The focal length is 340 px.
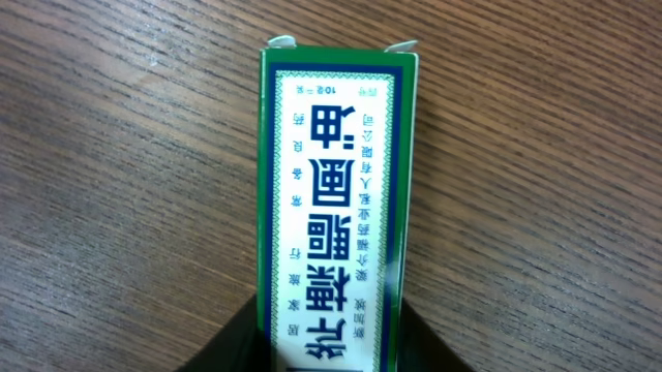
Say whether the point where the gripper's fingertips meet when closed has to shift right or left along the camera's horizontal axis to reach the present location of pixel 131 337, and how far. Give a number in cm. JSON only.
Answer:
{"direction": "left", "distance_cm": 5.8}

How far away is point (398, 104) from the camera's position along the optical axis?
6.8 cm

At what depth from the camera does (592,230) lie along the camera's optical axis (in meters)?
0.097

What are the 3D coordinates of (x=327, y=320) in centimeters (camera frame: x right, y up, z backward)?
(0.0, -2.9, -7.2)

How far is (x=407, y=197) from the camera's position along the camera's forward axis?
2.73 inches

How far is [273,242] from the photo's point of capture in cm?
7.0

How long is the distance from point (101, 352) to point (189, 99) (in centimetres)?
8.0

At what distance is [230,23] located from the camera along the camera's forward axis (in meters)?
0.093

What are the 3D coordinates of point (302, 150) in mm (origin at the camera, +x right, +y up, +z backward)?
(-5, 7, -69)

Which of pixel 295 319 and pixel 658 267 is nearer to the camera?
pixel 295 319

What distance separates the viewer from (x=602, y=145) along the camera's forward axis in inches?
3.75

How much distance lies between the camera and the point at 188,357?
0.100 metres

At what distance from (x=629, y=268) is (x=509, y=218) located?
0.039 metres

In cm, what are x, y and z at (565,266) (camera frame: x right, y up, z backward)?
(7.0, -2.4, -9.7)

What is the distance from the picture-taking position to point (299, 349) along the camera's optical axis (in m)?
0.073

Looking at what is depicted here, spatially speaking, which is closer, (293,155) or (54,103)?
(293,155)

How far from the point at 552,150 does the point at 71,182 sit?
0.139 metres

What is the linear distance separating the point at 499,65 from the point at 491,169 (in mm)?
29

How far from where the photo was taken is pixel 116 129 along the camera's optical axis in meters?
0.095

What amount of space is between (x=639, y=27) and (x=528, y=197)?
0.184 feet

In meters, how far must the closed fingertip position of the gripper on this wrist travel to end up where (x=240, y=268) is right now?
0.028

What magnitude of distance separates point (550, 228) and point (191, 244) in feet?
0.342

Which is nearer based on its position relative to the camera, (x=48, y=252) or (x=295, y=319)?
(x=295, y=319)

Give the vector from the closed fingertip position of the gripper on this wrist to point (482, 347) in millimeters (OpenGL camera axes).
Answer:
(46, -14, -4)
